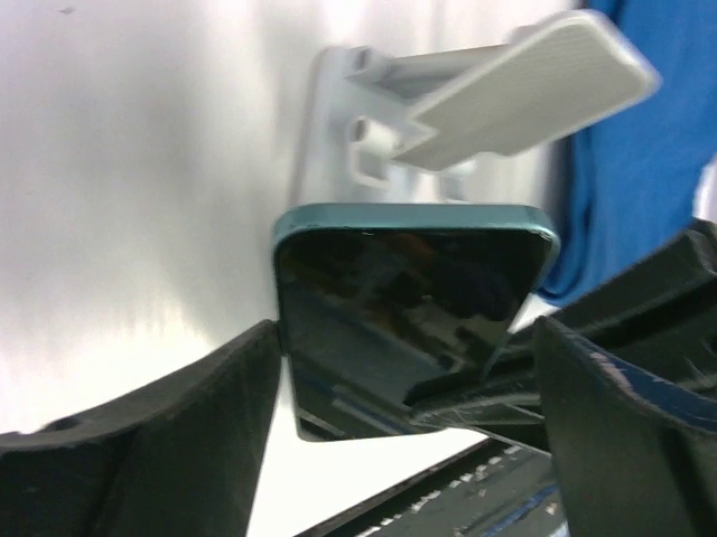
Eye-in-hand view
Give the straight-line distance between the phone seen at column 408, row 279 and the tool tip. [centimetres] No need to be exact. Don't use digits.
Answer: Three centimetres
